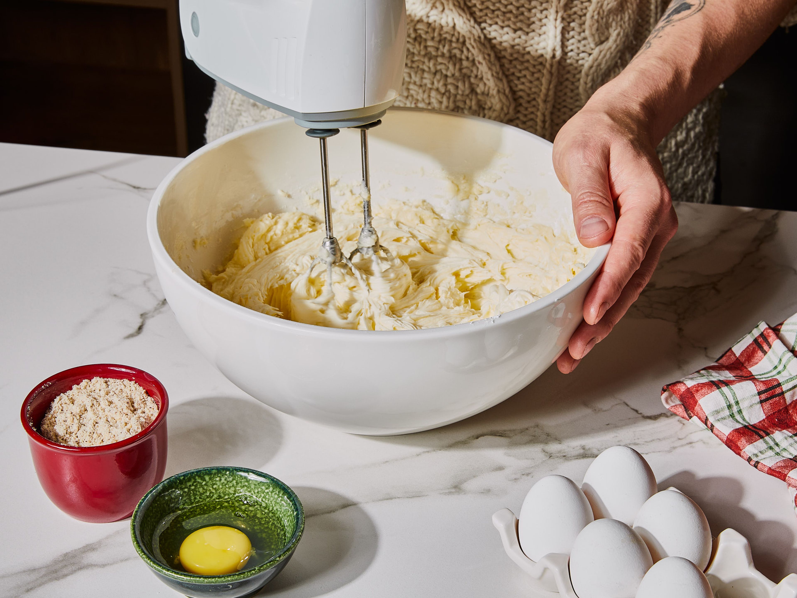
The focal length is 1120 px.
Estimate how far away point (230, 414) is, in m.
0.807
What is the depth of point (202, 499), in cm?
69.3
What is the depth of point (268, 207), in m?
0.959
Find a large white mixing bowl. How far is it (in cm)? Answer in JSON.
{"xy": [360, 358], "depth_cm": 67.9}
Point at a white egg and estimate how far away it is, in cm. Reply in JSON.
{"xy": [552, 517], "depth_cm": 66.1}
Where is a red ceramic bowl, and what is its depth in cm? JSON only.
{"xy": [103, 464], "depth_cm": 68.6}
